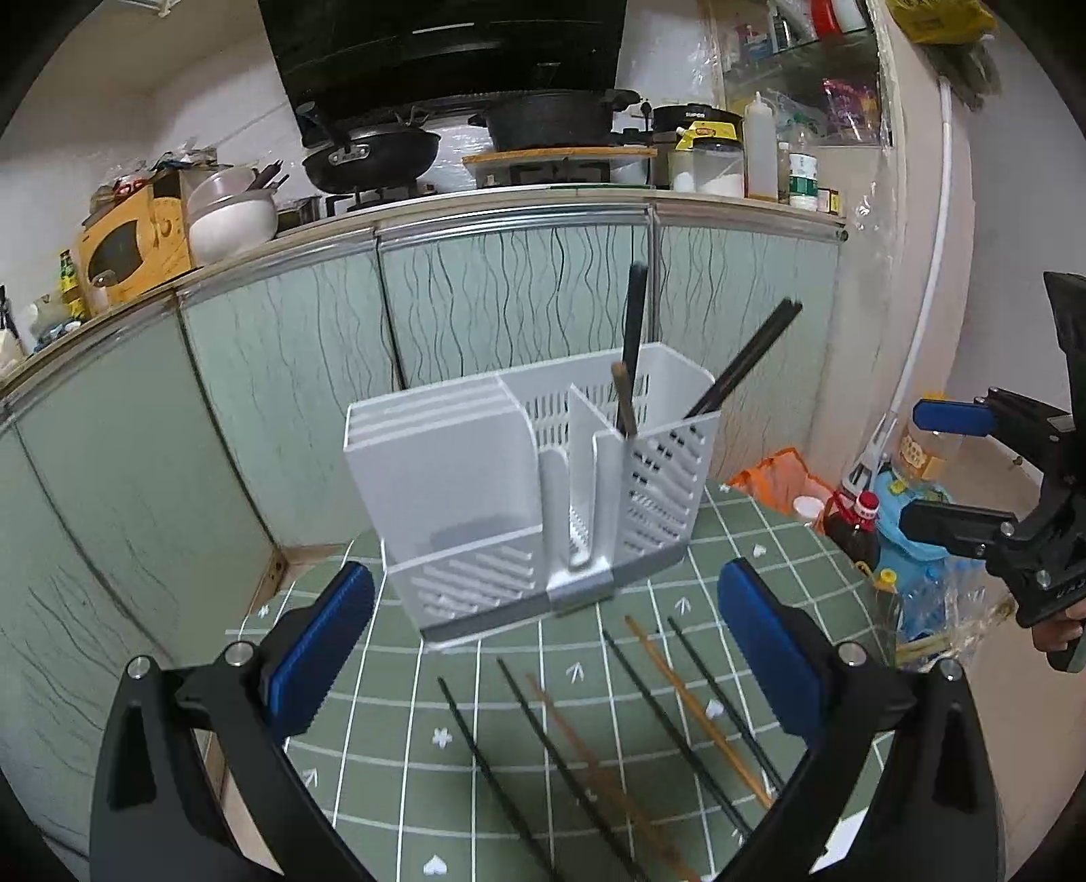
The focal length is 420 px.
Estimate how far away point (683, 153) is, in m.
0.639
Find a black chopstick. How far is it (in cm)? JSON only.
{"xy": [774, 326], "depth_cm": 22.5}
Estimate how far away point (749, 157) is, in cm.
60.6
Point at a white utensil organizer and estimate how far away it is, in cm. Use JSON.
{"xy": [507, 497], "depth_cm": 26.0}
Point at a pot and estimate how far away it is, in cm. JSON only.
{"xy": [563, 117], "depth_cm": 65.6}
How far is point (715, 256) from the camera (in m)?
0.625
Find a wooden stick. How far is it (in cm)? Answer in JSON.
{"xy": [691, 702], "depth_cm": 24.4}
